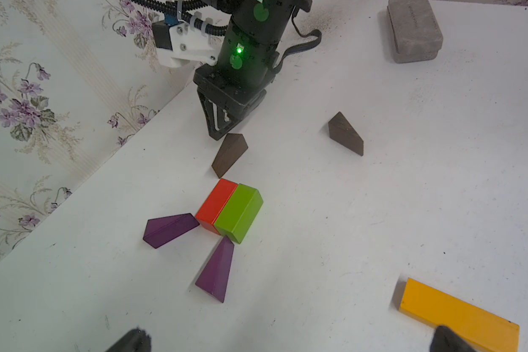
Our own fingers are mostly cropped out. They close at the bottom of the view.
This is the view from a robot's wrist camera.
Gripper needs to go left or right to reach the orange bar near (493, 334)?
Answer:
right
To get my fingers lined up with the red block near (216, 200), which way and how far do I move sideways? [metres] Just the number. Count right as positive.
Answer:
-0.090
Forward distance along the approach axis, fingertips to the red block near (216, 200)? [metres] Just the number.
Answer:
0.244
Approach-axis distance from fingertips to the orange bar near (493, 334), please. [metres] Just the number.
Answer:
0.095
